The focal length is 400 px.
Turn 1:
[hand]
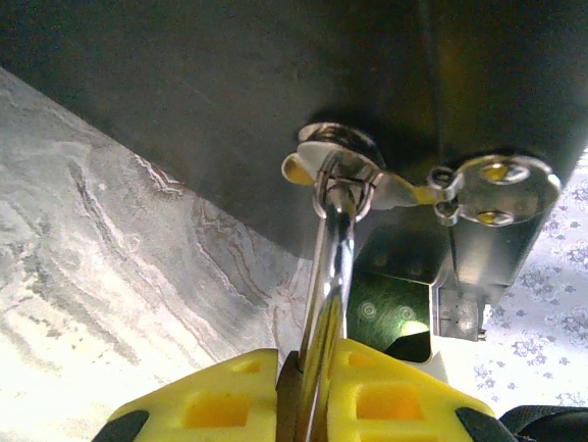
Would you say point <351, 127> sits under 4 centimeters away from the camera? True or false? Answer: false
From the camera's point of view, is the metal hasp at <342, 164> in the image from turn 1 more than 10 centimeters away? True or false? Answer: false
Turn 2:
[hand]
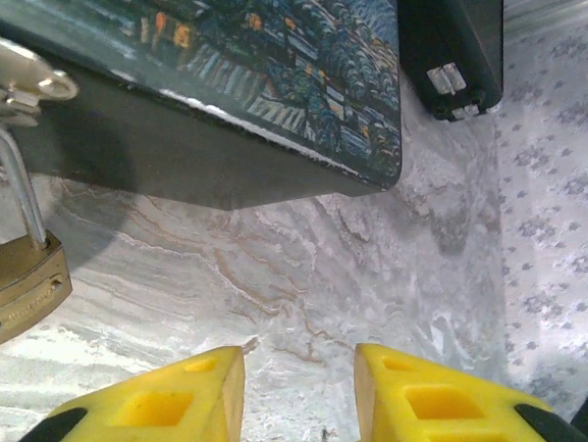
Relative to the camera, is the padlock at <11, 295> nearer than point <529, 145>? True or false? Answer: true
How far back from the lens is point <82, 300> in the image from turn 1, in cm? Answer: 8.8
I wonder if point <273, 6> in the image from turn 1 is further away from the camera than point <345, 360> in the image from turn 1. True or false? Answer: false
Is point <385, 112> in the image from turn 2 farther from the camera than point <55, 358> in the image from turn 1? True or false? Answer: true
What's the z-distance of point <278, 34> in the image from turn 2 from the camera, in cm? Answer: 9.9
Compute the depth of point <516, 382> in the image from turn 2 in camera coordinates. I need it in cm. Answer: 58.5
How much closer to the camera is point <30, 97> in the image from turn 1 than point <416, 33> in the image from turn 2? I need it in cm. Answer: 23.6
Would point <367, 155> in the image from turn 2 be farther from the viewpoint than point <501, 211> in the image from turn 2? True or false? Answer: false
